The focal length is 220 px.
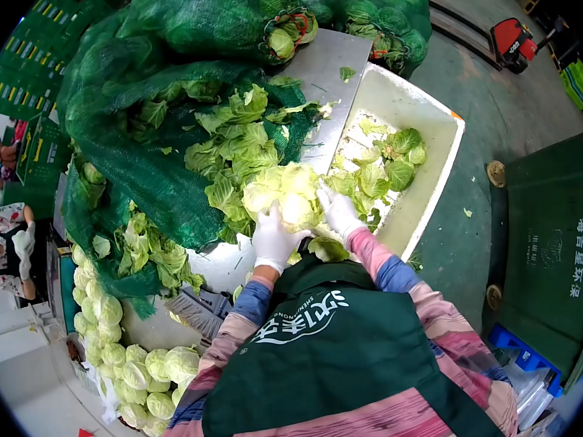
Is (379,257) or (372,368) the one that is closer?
(372,368)

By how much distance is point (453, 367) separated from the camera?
0.475ft

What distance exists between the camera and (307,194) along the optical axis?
51.9cm

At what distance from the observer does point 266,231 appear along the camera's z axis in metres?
0.443

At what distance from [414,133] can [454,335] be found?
0.920 m

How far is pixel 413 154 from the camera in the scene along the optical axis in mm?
862

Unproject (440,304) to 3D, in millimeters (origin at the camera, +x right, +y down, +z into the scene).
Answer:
(235, 135, 276)

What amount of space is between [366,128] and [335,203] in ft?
2.255

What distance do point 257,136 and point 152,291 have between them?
556 millimetres

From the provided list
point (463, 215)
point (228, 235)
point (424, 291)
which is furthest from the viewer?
point (463, 215)

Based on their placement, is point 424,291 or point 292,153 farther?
point 292,153

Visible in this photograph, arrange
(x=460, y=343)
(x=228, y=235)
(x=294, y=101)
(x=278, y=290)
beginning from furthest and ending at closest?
(x=228, y=235)
(x=294, y=101)
(x=278, y=290)
(x=460, y=343)

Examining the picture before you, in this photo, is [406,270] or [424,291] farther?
[406,270]

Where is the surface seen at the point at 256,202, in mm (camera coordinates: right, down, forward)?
(-86, -39, 543)

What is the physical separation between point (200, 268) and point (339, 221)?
0.425 meters

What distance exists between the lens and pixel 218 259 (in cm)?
60.2

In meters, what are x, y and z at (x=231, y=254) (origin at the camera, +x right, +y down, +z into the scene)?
(-0.164, 0.098, 0.593)

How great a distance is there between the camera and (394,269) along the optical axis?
353 mm

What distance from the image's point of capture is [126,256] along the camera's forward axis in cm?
61.3

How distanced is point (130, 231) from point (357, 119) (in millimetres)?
1058

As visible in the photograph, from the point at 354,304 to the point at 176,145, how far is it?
25.73 inches

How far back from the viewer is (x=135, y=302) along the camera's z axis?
2.136ft

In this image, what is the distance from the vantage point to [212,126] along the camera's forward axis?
0.525 meters
